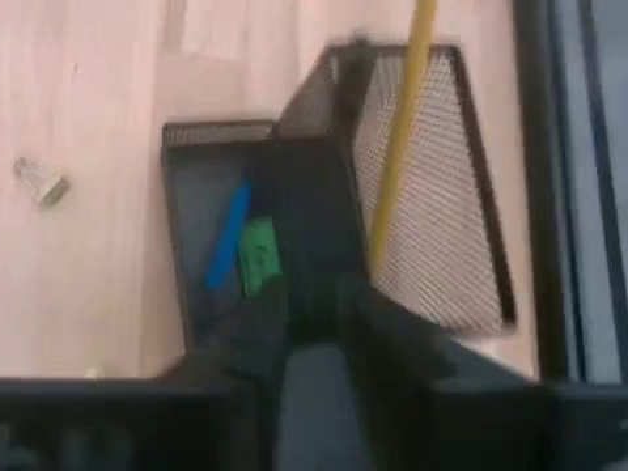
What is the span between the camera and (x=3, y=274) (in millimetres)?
179

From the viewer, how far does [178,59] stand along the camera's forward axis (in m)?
0.220

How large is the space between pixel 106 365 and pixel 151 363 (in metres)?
0.020

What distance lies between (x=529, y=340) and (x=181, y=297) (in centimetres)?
21.1

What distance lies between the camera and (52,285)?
0.608ft

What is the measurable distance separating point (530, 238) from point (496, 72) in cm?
11.2

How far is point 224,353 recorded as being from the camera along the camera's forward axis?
0.211ft

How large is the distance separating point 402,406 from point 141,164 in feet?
0.596

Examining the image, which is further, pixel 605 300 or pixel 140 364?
pixel 605 300

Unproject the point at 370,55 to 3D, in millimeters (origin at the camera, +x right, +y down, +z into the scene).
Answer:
(19, -60, 144)

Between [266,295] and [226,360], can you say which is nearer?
[226,360]

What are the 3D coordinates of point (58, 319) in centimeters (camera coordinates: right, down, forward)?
(-11.8, 3.9, 18.4)

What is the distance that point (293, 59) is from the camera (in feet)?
0.799

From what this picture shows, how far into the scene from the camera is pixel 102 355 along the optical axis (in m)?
0.189

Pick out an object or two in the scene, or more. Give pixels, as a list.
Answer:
- organizer [377,211]

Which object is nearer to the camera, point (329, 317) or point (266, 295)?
point (266, 295)

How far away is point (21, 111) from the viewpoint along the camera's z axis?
18.9 centimetres

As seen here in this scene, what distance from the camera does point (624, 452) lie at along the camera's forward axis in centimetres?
3.8
